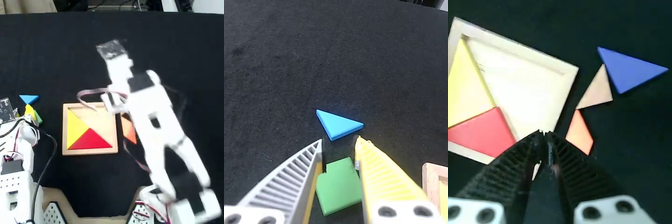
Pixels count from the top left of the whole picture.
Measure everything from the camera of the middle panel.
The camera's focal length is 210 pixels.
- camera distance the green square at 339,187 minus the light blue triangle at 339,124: -2.8 centimetres
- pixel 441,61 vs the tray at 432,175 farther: Pixel 441,61
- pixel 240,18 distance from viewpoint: 25.1 centimetres
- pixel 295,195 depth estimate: 8.4 centimetres
